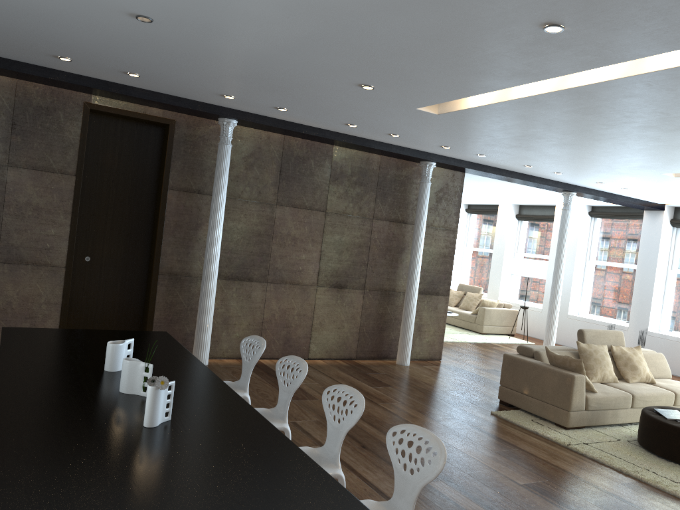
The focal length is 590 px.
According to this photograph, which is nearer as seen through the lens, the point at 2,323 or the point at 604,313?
the point at 2,323

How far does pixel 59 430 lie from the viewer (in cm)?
248

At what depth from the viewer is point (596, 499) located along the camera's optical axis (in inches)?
170

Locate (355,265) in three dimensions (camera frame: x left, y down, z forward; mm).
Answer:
(-217, 152, 8176)

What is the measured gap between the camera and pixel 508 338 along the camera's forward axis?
1239cm

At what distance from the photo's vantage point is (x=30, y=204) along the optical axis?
6195 mm

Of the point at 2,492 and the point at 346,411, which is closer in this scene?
the point at 2,492

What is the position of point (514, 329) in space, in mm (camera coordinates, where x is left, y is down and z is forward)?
(-3837, 1638, 12913)

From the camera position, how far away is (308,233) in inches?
306

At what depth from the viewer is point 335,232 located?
798cm

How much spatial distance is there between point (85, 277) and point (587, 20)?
18.9 ft

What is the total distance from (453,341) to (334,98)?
6.61 m

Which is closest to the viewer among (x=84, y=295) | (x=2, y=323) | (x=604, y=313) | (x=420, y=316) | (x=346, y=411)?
(x=346, y=411)

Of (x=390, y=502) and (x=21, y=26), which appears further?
(x=21, y=26)

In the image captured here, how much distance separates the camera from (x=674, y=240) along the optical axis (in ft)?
35.7

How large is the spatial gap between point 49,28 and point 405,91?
285cm

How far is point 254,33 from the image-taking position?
402cm

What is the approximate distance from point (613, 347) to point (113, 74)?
6423 mm

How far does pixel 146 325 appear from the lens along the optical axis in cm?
691

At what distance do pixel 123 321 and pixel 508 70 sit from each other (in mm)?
5140

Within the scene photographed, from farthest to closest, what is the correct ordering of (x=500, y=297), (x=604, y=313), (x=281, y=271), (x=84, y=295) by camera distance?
(x=500, y=297), (x=604, y=313), (x=281, y=271), (x=84, y=295)

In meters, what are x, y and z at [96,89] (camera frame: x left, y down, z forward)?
(2.50, -1.70, 6.04)

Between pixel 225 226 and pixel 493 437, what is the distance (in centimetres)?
392
